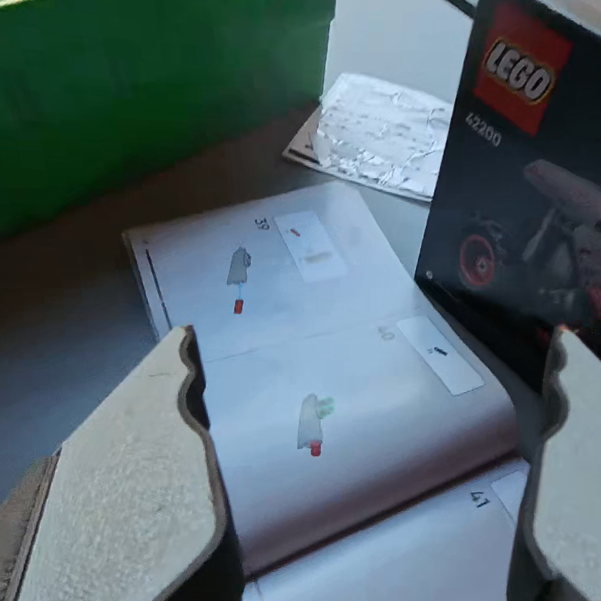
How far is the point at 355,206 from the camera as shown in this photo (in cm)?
30.8

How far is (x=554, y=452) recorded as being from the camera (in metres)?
0.080

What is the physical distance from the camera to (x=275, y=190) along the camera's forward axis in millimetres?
318

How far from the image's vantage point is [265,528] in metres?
0.175

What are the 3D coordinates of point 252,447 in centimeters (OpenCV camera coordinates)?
(-1.7, 5.7, 19.2)

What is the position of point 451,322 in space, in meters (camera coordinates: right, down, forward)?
(0.079, 0.013, 0.254)

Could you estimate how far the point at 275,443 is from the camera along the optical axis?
19.2 cm

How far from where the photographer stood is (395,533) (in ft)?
0.595

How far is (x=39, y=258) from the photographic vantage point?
287 mm

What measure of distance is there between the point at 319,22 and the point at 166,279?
181mm

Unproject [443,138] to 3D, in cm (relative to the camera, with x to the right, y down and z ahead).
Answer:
(9.8, -10.6, 34.9)

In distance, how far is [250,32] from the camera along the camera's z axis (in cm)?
30.3

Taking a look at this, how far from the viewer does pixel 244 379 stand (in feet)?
0.721
